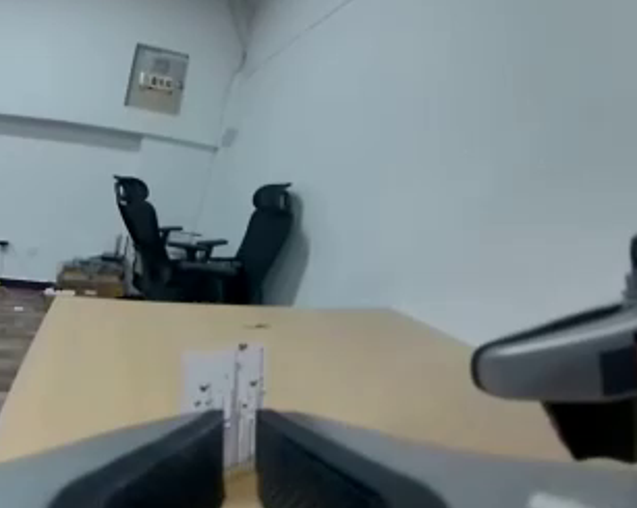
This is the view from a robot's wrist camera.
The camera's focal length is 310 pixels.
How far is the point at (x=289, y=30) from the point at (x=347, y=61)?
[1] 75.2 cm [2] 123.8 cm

1

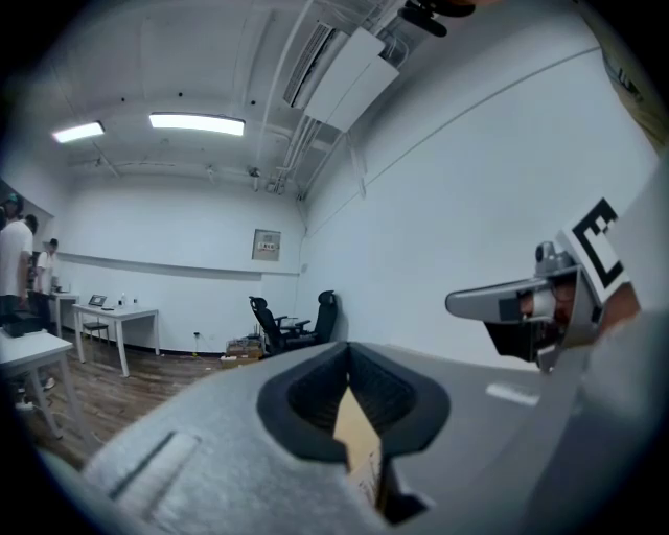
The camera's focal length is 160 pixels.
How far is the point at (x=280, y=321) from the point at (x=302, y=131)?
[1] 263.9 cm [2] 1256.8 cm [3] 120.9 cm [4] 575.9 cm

1

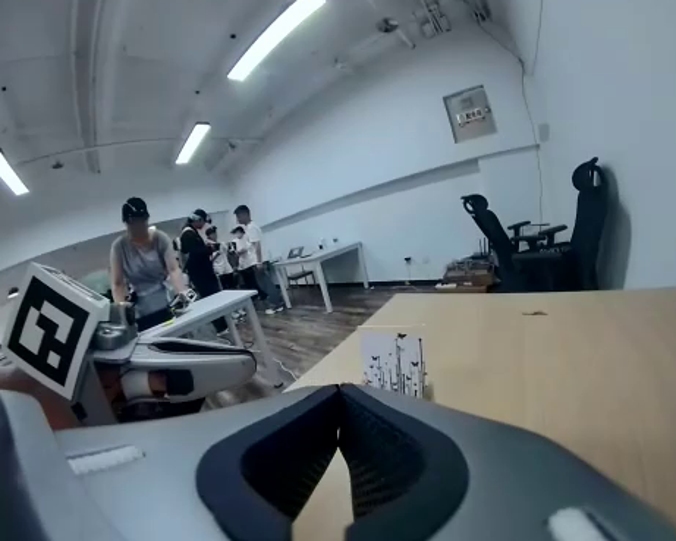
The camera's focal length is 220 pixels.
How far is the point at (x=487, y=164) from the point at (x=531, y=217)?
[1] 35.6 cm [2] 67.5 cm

2

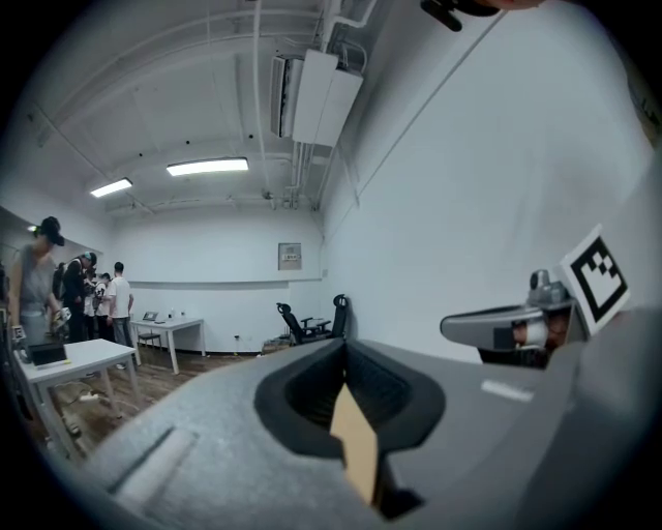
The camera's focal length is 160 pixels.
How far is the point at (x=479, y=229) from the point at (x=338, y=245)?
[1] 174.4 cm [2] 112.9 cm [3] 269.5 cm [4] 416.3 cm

1

